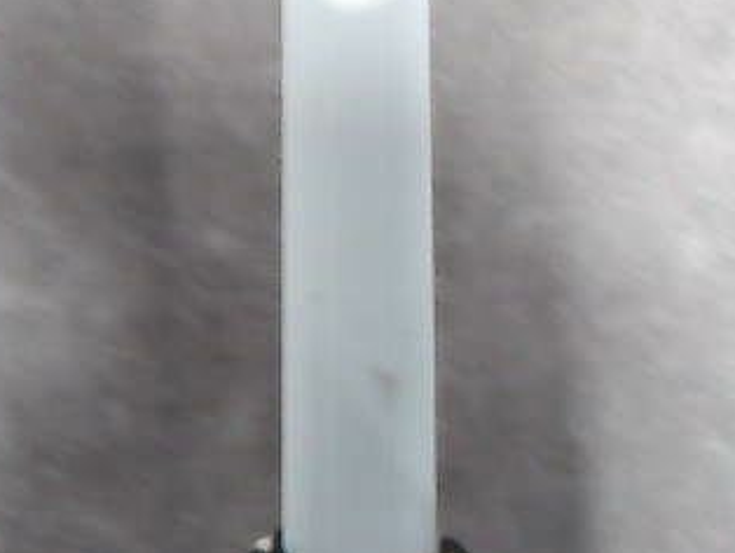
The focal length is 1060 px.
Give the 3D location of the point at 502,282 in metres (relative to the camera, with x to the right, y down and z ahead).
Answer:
(0.023, 0.001, 0.180)

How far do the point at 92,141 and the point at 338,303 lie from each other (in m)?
0.073

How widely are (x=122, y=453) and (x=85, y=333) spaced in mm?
20

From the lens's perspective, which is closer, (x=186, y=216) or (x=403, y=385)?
(x=403, y=385)

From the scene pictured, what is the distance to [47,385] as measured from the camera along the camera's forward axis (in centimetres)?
16.0

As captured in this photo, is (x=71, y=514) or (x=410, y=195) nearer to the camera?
(x=410, y=195)

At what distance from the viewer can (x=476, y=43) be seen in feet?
0.634

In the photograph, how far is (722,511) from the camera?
174 millimetres

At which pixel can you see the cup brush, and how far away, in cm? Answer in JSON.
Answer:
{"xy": [359, 387], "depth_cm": 11.8}

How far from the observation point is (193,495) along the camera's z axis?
0.159m

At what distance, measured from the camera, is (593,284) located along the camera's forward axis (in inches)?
7.19

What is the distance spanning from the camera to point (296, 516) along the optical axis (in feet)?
0.384

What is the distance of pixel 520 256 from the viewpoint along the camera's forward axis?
182 millimetres

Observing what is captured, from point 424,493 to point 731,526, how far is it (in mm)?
79

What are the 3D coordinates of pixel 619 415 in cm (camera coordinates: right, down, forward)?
(4.2, 2.3, 17.6)

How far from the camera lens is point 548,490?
0.169m

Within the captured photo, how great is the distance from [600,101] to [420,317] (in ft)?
0.294

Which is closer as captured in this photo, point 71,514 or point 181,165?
point 71,514
